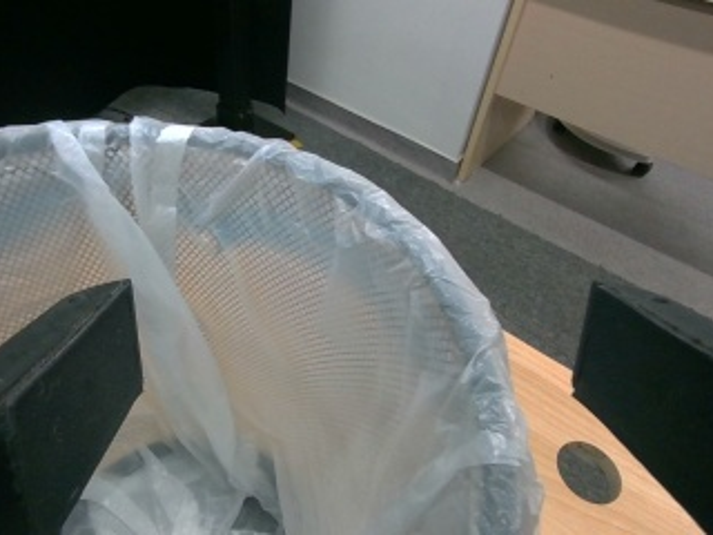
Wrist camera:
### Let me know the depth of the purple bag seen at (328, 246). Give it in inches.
Not in frame.

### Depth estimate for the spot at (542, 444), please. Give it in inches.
~16.4 inches.

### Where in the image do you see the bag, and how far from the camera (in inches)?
(212, 335), 10.8 inches

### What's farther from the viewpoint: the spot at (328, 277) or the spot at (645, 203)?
The spot at (645, 203).

